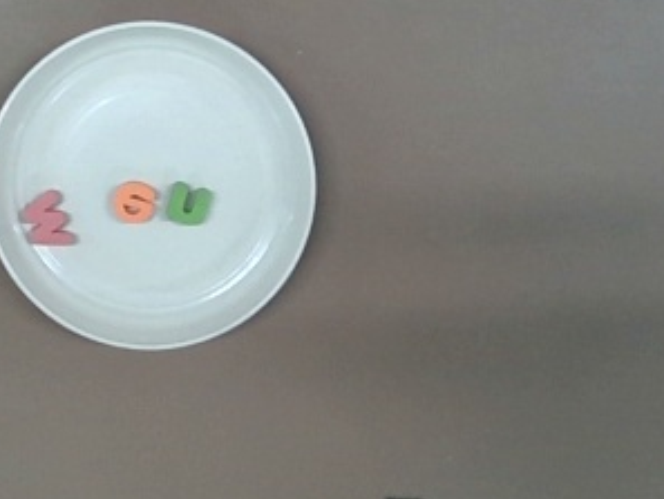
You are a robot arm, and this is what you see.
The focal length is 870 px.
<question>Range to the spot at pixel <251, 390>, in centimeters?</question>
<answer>57.2</answer>
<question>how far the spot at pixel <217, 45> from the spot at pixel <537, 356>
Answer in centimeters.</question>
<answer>29.2</answer>
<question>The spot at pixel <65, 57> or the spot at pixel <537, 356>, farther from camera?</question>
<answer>spot at pixel <537, 356></answer>
